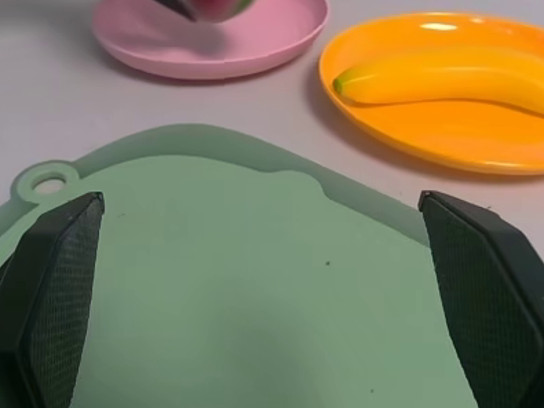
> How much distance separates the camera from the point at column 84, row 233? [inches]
It's roughly 4.4 inches from the lens.
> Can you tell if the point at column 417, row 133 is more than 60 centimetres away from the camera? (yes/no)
no
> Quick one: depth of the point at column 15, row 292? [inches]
The point at column 15, row 292 sits about 3.3 inches away.
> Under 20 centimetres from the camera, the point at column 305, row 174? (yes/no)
no
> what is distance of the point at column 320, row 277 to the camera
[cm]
The depth is 24.0 centimetres.
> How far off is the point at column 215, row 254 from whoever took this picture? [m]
Its depth is about 0.248 metres.
